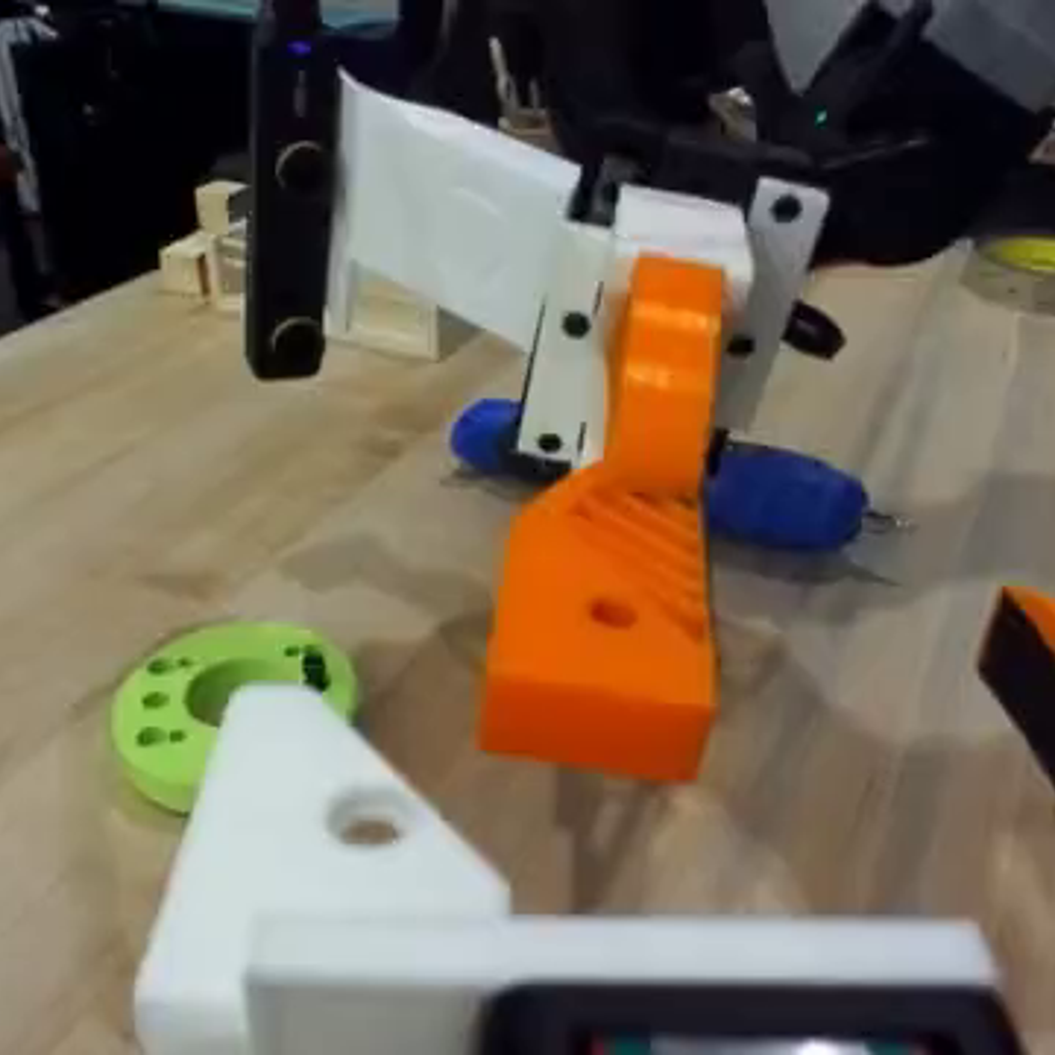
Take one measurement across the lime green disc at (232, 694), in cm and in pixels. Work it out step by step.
True span ≈ 8.6 cm
Edge pixels: (121, 759), (325, 642)
Span in pixels = √((325 − 121)² + (759 − 642)²) = 235 px
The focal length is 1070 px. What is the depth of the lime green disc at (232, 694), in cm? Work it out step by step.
Distance from the camera = focal length × true span / span in pixels = 1070 × 8.6 / 235 = 39.2 cm
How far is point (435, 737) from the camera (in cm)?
40.1
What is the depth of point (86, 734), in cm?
40.1
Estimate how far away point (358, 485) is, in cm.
55.2
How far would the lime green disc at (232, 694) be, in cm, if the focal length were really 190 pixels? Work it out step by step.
Distance from the camera = focal length × true span / span in pixels = 190 × 8.6 / 235 = 7.0 cm
